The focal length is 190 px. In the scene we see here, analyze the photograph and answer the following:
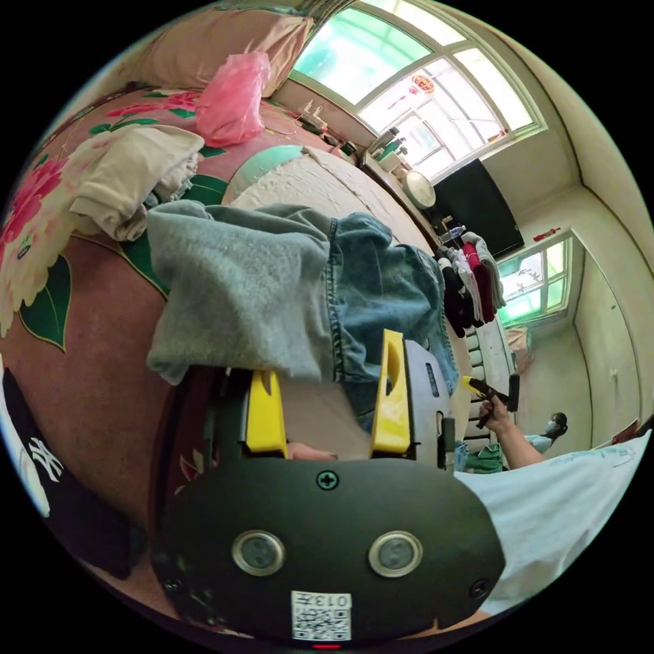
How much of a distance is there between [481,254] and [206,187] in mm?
908

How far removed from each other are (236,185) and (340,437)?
440mm

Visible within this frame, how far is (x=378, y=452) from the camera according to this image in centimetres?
6.1

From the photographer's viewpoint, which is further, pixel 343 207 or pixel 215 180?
pixel 343 207

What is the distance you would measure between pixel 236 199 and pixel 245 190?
0.04m

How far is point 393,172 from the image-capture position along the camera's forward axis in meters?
1.23

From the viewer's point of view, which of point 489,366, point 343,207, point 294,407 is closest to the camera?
point 294,407

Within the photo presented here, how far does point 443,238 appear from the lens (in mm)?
1260

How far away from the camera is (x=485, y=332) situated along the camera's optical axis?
1.19 meters

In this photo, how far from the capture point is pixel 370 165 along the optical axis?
0.84 m

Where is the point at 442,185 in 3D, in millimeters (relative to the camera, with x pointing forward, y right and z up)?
(1166, 946, 1237)

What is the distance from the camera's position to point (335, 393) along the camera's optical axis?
265mm

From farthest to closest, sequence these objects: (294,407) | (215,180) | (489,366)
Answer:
(489,366) → (215,180) → (294,407)

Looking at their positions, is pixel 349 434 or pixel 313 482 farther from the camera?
pixel 349 434

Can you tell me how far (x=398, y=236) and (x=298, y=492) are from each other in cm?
79.4

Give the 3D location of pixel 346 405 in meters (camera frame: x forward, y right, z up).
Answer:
(0.272, 0.023, -0.110)

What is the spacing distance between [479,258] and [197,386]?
0.91 m

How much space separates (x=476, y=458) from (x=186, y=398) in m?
1.44

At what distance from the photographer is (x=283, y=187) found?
1.059ft

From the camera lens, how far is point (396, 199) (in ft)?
3.07

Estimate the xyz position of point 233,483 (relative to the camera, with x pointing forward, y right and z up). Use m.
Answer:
(0.042, -0.029, -0.046)

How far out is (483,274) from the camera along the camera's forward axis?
59.1cm

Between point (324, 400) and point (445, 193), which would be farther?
point (445, 193)
